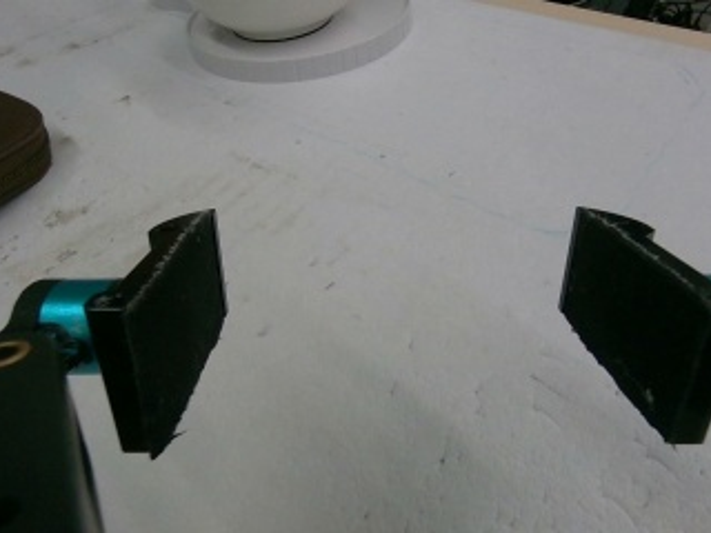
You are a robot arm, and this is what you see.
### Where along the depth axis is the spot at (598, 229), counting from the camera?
9.7 cm

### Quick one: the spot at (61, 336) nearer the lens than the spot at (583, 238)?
yes

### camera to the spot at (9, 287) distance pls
21.1 cm

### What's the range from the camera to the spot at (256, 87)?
31.2 cm

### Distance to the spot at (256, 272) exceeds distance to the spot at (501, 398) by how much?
4.7 cm

